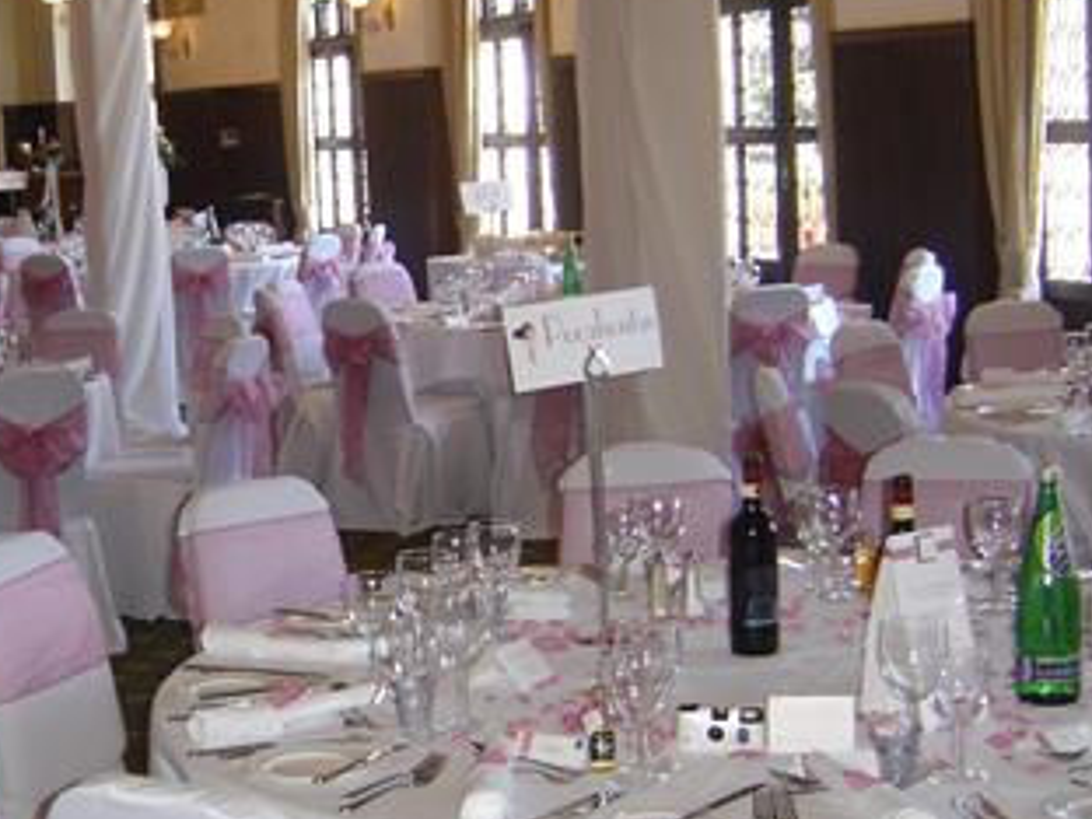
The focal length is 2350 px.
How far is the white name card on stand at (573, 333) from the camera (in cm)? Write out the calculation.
Endpoints: (506, 353), (661, 326)
Physical size ≈ 25.7 cm
Size in the image = √((661 - 506)² + (353 - 326)²) = 157 px
Distance from the camera = focal length × physical size / size in the image = 2350 × 25.7 / 157 = 384.7 cm
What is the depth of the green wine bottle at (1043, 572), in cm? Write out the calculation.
Endpoints: (1052, 468), (1046, 706)
Physical size ≈ 37.0 cm
Size in the image = √((1052 - 1046)² + (706 - 468)²) = 238 px
Distance from the camera = focal length × physical size / size in the image = 2350 × 37.0 / 238 = 365.3 cm
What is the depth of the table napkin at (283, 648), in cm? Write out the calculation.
Endpoints: (195, 644), (371, 657)
Physical size ≈ 31.2 cm
Size in the image = √((371 - 195)² + (657 - 644)²) = 176 px
Distance from the camera = focal length × physical size / size in the image = 2350 × 31.2 / 176 = 416.6 cm
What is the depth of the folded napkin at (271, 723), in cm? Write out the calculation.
Endpoints: (185, 733), (377, 700)
Physical size ≈ 31.0 cm
Size in the image = √((377 - 185)² + (733 - 700)²) = 195 px
Distance from the camera = focal length × physical size / size in the image = 2350 × 31.0 / 195 = 373.6 cm
